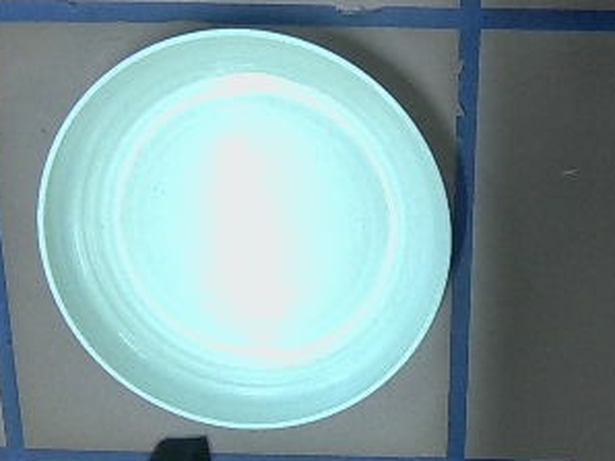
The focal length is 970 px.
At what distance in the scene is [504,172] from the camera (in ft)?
1.52

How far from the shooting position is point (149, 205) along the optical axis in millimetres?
486

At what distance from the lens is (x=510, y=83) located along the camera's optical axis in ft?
1.48

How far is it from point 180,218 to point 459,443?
0.19m

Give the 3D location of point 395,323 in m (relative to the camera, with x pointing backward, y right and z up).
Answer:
(-0.477, 0.043, -0.046)

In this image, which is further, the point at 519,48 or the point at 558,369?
the point at 558,369

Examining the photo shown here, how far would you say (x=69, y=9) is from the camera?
0.47 metres

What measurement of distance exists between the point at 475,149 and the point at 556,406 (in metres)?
0.14

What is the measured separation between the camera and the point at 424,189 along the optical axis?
1.491ft

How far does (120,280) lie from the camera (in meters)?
0.50

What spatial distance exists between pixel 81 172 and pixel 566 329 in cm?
25.1

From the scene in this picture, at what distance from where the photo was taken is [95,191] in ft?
1.58

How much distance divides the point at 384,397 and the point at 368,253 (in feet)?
0.27

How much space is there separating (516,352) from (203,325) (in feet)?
0.53

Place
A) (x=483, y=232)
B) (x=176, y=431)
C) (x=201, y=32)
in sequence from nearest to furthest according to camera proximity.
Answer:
(x=201, y=32), (x=483, y=232), (x=176, y=431)

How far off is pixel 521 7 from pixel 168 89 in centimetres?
16.9

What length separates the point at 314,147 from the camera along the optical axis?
46.6cm

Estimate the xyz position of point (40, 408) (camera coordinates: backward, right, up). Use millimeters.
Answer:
(-536, -141, -94)

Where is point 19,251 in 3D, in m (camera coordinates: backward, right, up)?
(-0.511, -0.144, -0.010)

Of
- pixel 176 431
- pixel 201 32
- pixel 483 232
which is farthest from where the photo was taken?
pixel 176 431

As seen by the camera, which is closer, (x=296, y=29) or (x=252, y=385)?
(x=296, y=29)

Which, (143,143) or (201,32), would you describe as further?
(143,143)

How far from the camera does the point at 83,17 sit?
0.47m
